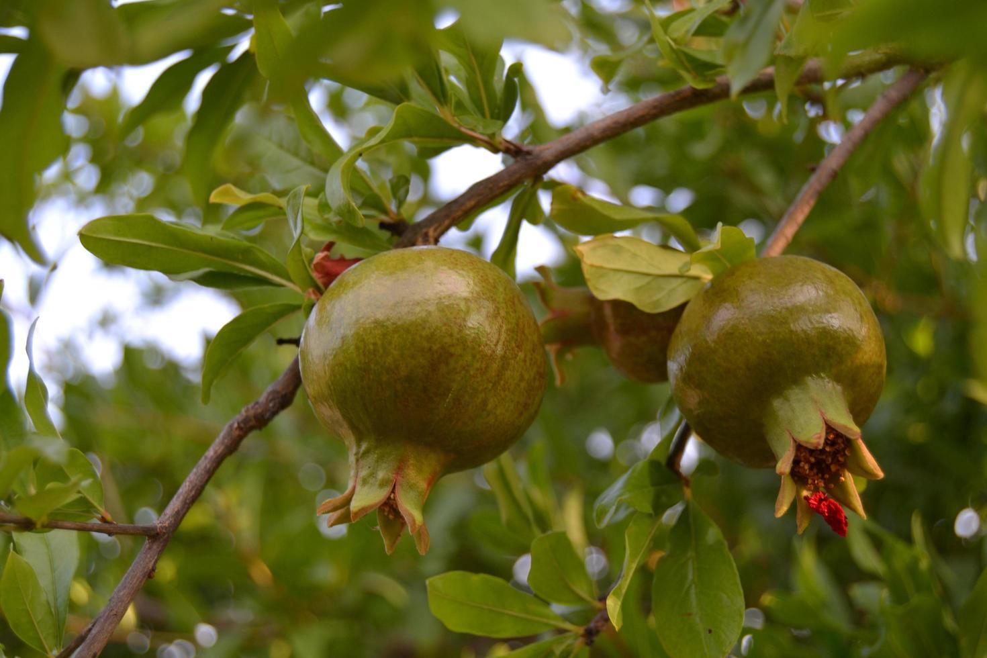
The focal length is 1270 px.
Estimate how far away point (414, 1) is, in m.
0.237
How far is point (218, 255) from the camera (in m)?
0.386
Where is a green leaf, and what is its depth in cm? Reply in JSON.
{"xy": [178, 250], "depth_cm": 38.1}
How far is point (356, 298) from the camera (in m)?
0.340
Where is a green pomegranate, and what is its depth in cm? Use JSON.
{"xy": [419, 377], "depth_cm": 33.2}
